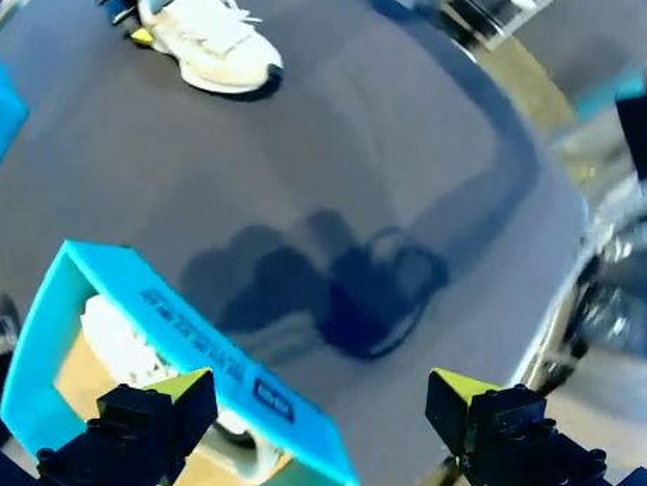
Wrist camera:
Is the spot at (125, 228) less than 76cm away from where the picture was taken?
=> Yes
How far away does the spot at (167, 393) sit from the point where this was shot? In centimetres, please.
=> 7.3cm
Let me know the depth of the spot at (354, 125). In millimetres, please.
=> 398mm
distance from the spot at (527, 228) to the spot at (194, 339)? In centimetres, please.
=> 53.4cm
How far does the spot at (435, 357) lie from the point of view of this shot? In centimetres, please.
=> 39.2cm
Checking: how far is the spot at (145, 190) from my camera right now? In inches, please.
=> 13.6in
